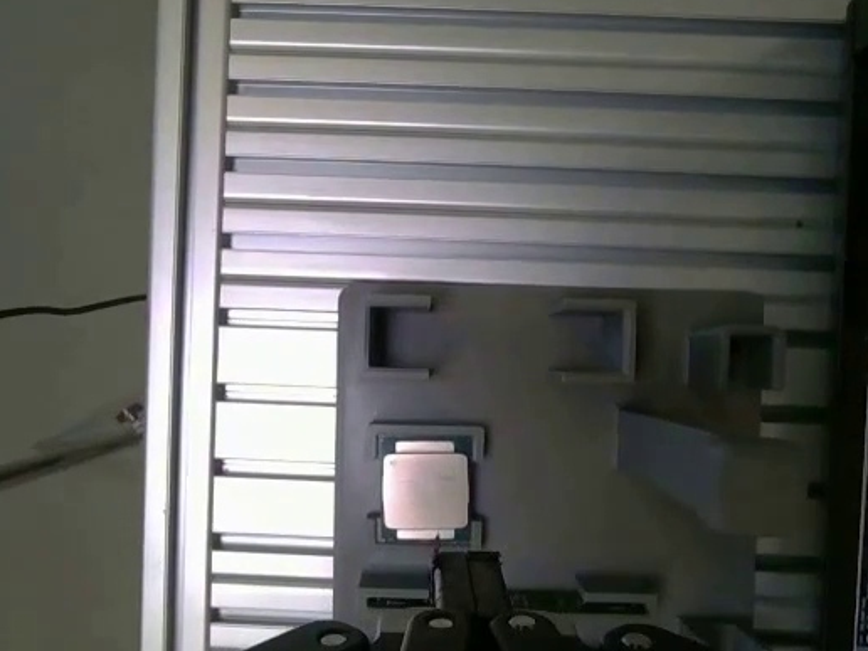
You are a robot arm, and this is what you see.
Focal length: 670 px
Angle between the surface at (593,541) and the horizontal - 1 deg
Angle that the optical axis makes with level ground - 87 deg
